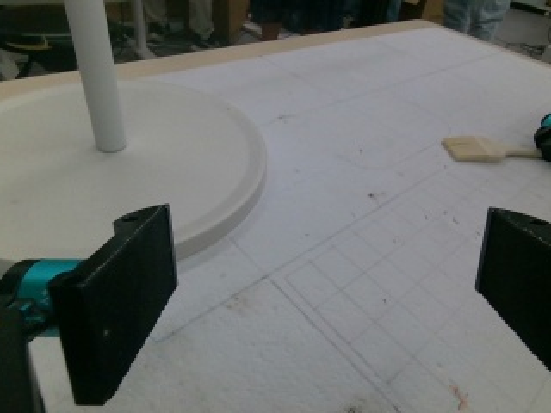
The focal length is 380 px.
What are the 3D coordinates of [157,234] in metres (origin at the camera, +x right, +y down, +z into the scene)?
(-0.029, 0.007, 0.094)

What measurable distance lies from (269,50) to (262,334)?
39.1 cm

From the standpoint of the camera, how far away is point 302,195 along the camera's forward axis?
0.835 ft

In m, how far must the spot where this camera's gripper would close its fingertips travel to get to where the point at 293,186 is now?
0.15

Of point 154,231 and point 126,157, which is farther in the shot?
point 126,157

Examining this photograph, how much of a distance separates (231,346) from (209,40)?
2265mm

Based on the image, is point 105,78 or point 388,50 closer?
point 105,78

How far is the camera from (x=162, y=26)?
220.5 cm

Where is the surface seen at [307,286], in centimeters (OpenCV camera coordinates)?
(1.7, 4.2, 19.8)

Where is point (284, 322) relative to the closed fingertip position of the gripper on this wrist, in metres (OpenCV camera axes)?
(-0.009, 0.048, 0.067)

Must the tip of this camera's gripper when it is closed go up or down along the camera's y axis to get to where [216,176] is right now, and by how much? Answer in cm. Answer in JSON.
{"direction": "up", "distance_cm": 2.7}

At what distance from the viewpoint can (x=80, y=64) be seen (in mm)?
215

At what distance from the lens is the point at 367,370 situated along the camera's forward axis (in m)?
0.17

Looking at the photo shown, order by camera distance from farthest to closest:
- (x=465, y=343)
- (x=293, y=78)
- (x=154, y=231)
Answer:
(x=293, y=78)
(x=465, y=343)
(x=154, y=231)

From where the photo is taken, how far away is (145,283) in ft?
0.28

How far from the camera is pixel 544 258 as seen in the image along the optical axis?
7.4cm

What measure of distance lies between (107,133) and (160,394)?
16.4 centimetres

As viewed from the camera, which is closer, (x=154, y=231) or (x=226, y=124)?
(x=154, y=231)

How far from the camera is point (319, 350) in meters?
0.17

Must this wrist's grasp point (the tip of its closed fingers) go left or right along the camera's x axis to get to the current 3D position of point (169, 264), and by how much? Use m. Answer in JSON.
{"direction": "left", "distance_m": 0.042}

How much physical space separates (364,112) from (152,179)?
21.9cm

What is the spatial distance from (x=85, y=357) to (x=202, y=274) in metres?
0.13

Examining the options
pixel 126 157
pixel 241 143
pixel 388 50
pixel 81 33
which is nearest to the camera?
pixel 81 33

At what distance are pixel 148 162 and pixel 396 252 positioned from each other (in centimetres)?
16.7

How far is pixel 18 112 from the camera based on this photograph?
27.3 centimetres

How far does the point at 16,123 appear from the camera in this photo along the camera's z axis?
263 mm

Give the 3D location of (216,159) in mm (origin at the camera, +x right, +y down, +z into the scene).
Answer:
(-41, -33, 259)
